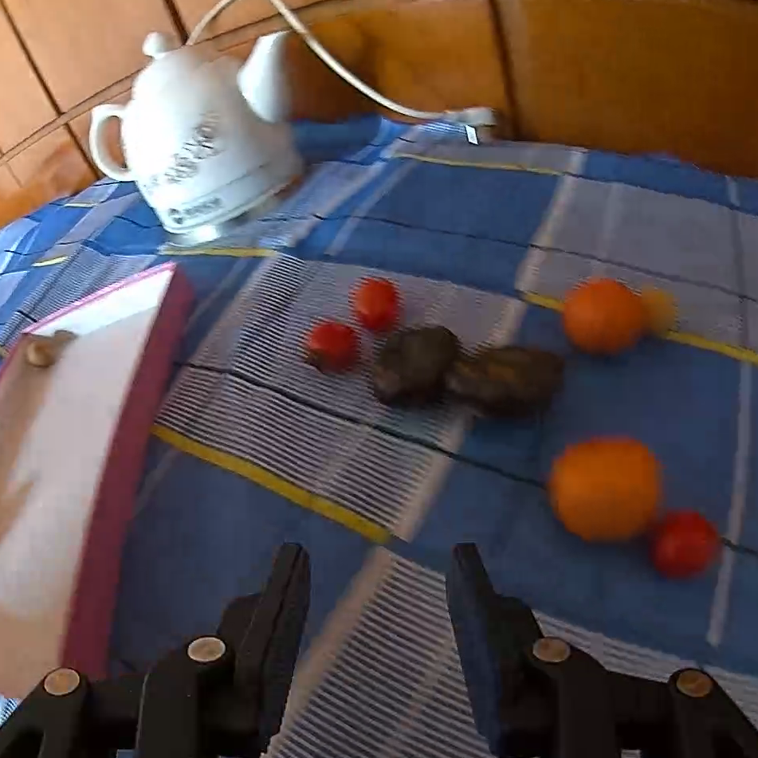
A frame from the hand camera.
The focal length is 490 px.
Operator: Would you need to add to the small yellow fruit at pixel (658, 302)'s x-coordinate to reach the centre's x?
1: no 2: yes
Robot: 1
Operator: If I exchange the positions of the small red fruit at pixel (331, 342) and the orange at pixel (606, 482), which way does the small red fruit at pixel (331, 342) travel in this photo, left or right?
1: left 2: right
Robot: 2
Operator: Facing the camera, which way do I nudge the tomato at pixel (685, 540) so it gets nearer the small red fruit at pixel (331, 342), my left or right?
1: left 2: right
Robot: 2
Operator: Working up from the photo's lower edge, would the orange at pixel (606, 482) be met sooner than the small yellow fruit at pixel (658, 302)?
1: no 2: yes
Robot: 2
